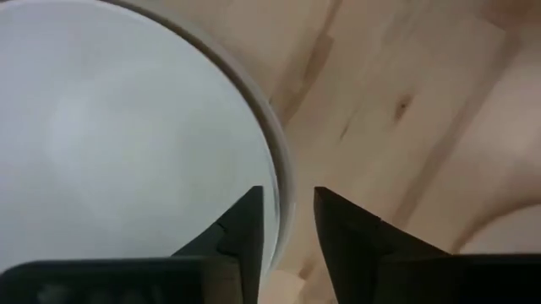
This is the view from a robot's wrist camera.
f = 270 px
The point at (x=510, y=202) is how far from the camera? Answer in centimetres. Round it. Approximately 20 cm
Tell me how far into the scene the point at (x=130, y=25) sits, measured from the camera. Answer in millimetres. Approximately 164 mm
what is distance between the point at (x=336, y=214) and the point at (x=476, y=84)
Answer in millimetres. Approximately 161 mm
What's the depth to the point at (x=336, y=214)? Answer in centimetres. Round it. Approximately 8 cm
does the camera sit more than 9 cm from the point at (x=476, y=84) Yes
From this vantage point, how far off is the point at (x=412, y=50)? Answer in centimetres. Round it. Approximately 17 cm
